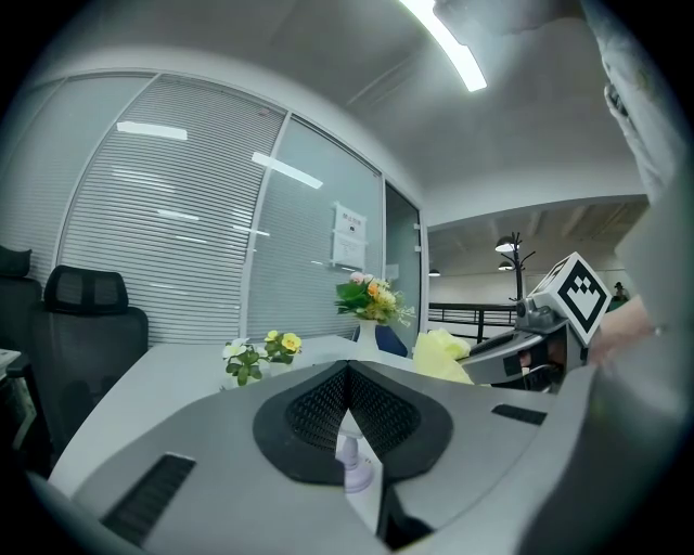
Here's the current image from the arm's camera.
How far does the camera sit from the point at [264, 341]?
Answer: Roughly 81.8 cm
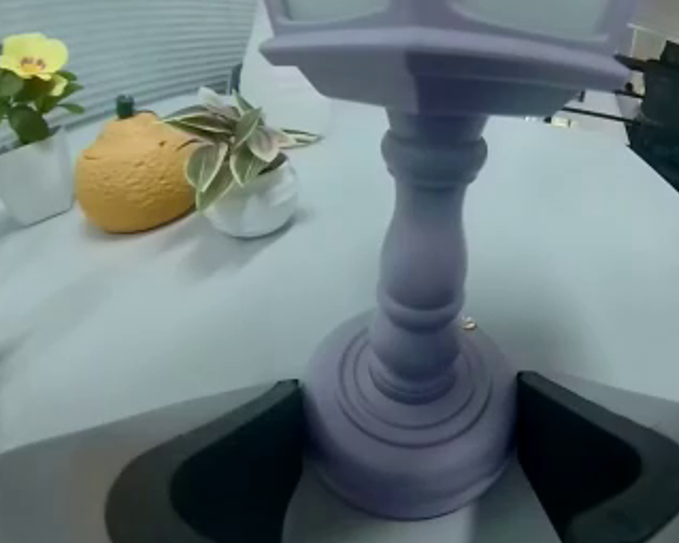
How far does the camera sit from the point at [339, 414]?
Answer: Roughly 10.3 cm
